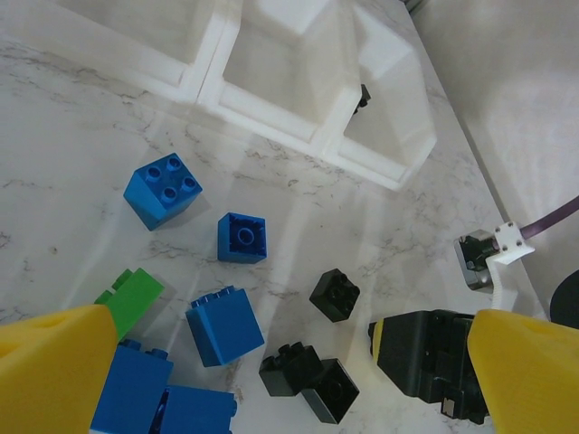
Question: To protect a centred gripper from the blue lego at pixel column 161, row 189, on which side should a bumper pad go, left or right?
Answer: left

Question: If someone looked at this image through the back of the sheet, on which side of the studded blue brick at pixel column 242, row 243 would they see the green lego at pixel column 137, row 289, right or left?
Answer: right

